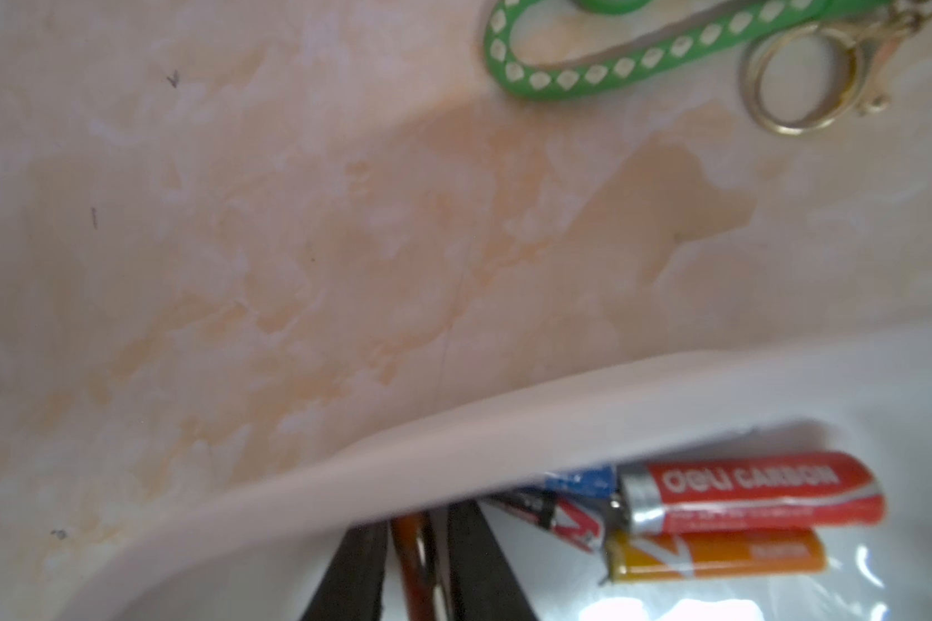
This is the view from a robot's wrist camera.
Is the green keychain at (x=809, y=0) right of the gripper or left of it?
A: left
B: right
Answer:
B
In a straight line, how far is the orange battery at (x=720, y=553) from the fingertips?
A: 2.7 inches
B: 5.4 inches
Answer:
A
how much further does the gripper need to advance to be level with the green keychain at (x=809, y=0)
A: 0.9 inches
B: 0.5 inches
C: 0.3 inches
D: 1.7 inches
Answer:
D
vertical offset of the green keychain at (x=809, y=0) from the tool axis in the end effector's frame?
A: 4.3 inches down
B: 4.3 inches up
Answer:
B
